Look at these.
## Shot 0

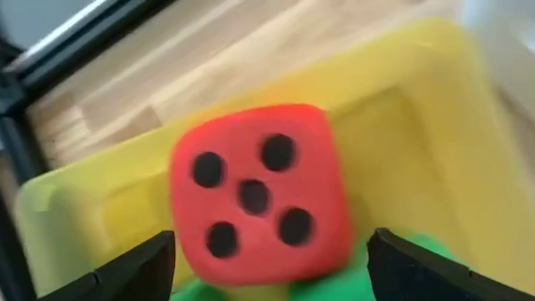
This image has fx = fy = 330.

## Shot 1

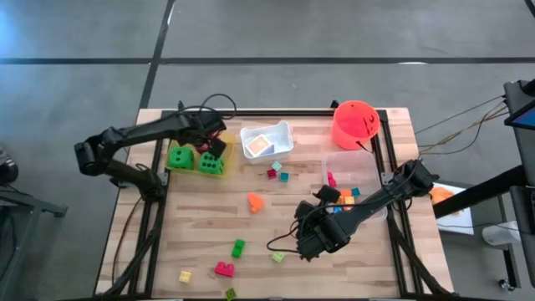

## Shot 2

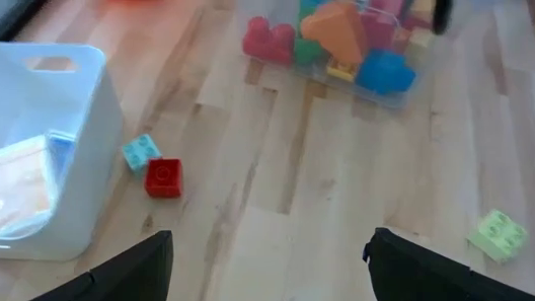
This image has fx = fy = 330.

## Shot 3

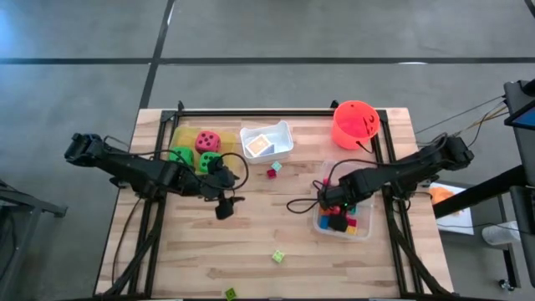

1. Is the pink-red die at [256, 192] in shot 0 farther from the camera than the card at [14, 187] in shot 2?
Nope
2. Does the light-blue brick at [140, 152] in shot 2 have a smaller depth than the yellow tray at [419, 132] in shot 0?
Nope
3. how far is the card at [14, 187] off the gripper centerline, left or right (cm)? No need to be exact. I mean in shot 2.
left by 21
